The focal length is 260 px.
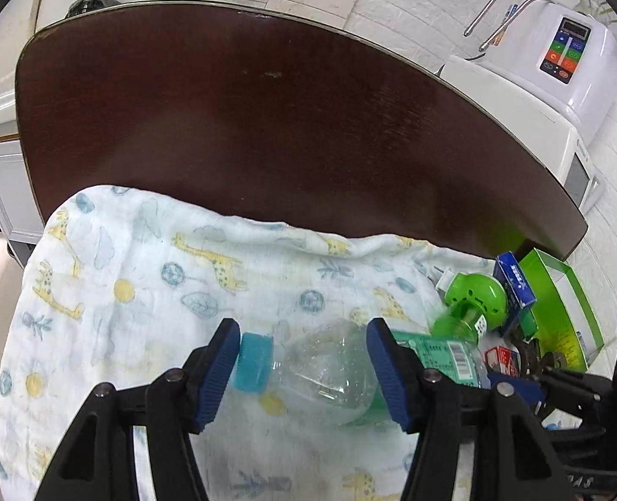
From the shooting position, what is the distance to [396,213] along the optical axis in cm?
21.4

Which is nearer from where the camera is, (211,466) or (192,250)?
(211,466)

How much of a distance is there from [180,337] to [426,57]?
2.645 ft

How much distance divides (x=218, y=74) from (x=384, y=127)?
0.111 m

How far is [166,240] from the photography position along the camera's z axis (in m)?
0.174

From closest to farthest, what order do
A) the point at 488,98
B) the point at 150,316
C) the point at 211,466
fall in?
the point at 211,466 < the point at 150,316 < the point at 488,98

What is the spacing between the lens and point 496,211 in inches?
8.99

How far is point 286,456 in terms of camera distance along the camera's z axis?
0.113 meters

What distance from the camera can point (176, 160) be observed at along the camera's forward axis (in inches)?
6.00

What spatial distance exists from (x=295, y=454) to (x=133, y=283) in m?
0.150

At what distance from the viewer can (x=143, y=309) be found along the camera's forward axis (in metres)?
0.141

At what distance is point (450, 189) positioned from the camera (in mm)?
202

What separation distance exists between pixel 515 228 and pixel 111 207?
0.424 metres

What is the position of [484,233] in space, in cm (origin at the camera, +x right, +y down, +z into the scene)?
(20.4, -2.1, 25.4)

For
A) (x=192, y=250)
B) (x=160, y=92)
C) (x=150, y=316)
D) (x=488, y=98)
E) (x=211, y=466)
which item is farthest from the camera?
(x=488, y=98)

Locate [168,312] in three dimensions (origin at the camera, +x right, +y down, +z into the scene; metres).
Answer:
(-0.090, 0.039, 0.147)

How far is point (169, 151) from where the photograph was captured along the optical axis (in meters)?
0.146

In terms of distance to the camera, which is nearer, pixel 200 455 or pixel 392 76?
pixel 200 455

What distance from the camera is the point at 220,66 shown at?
114 millimetres

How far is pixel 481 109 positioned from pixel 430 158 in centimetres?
6.2

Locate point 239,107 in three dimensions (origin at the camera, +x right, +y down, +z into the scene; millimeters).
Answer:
(-41, -86, 136)

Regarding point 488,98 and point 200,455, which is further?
point 488,98

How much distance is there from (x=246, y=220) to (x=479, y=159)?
0.199 metres
